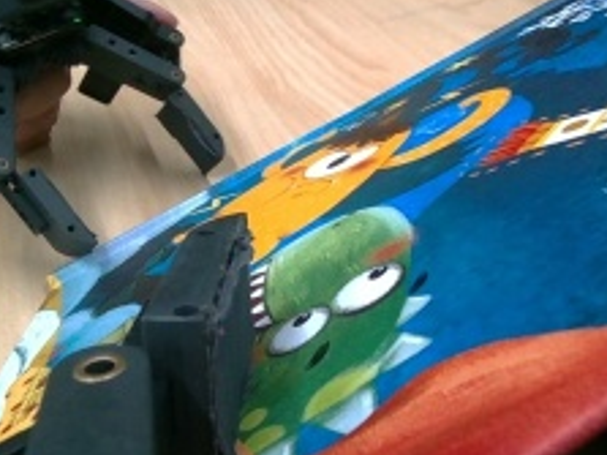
Q: What's the z-distance of the spot at pixel 458,268 from the camera? Report lengths in cm.
A: 9.9 cm.
Q: camera to the spot at pixel 344,83 distance pls
Report lengths in cm.
A: 37.1 cm.
Q: ok so the spot at pixel 175,178 and the spot at pixel 540,257, which one is further away from the camera in this shot
A: The spot at pixel 175,178.
Q: Could you figure out which of the spot at pixel 200,23 and the spot at pixel 415,281 is farther away?
A: The spot at pixel 200,23.
Q: Please tell me the depth of the spot at pixel 145,170 as seen from the camera. Report lengths in cm.
A: 31.7 cm.
